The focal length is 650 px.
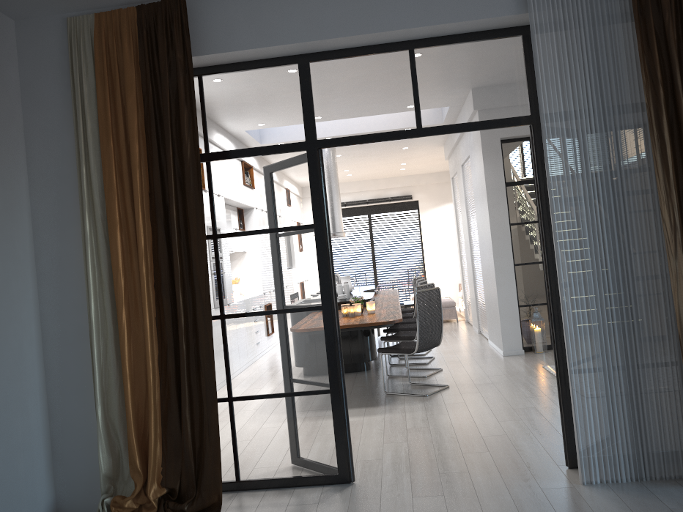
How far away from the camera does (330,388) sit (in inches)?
160

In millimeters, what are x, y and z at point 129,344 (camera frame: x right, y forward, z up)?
(-1253, 3828, -523)

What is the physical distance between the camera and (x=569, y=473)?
3.88m

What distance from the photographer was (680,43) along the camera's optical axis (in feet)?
11.9

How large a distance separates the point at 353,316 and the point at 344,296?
1.45 meters

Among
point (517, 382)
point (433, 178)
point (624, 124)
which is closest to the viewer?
point (624, 124)

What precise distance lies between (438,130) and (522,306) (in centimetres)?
479

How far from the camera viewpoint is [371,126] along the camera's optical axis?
4048 mm

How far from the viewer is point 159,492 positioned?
3.76 metres

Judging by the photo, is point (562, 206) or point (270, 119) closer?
point (562, 206)

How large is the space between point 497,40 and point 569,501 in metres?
2.68

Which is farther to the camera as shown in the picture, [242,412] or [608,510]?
[242,412]

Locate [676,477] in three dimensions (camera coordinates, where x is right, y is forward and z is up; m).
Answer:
(1.85, 3.64, -1.23)

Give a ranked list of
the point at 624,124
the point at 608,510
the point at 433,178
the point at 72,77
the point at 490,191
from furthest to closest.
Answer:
the point at 433,178
the point at 490,191
the point at 72,77
the point at 624,124
the point at 608,510

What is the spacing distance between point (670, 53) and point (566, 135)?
679 millimetres

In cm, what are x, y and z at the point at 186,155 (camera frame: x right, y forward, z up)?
(-91, 377, 59)

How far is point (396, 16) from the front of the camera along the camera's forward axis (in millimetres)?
3815

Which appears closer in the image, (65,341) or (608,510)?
(608,510)

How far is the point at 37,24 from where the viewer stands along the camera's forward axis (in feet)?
13.1

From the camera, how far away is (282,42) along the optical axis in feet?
12.7

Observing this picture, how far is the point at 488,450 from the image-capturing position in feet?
14.6

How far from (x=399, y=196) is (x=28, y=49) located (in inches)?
506

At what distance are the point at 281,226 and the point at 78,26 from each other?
69.1 inches
